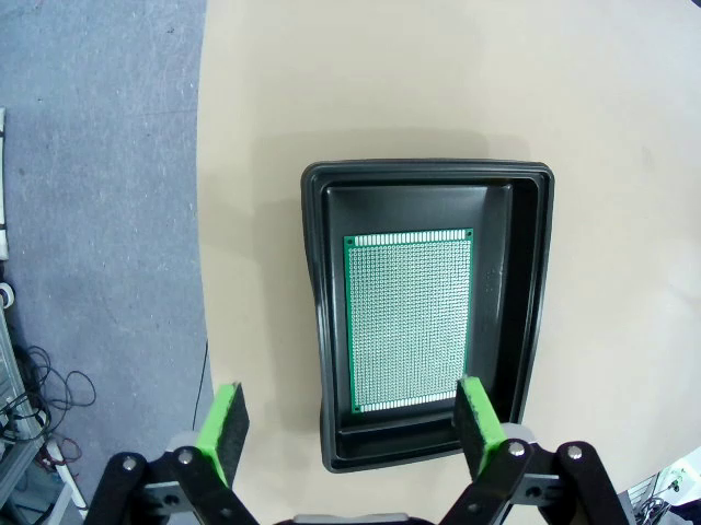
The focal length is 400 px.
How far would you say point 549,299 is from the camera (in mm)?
259

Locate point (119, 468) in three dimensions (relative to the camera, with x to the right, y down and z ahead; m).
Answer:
(-0.062, 0.054, 0.083)

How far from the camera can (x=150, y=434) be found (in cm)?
120.3

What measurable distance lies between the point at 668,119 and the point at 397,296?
0.936 feet

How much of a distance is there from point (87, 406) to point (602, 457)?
58.84 inches

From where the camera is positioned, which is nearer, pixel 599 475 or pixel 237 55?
pixel 599 475

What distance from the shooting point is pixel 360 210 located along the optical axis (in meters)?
0.217

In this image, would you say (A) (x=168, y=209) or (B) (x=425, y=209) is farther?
(A) (x=168, y=209)

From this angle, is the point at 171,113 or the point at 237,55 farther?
the point at 171,113

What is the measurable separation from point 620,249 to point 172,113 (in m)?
1.071

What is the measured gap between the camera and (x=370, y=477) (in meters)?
0.274

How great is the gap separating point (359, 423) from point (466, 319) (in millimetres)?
100

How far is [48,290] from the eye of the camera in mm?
1013

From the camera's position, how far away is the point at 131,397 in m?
1.156

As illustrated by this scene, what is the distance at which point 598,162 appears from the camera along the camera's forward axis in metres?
0.239

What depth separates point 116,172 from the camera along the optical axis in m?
0.969

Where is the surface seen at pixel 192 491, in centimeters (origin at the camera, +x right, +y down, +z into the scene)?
(-3.9, 5.4, 8.0)

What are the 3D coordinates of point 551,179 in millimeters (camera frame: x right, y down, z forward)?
(112, -49, 198)

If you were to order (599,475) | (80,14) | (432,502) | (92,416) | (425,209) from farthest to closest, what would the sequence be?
(92,416) → (80,14) → (432,502) → (425,209) → (599,475)

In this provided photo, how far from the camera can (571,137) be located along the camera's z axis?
0.231 m

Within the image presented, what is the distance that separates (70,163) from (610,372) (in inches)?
51.34

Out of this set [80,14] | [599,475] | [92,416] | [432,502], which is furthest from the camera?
[92,416]

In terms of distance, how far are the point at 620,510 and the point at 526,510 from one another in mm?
345
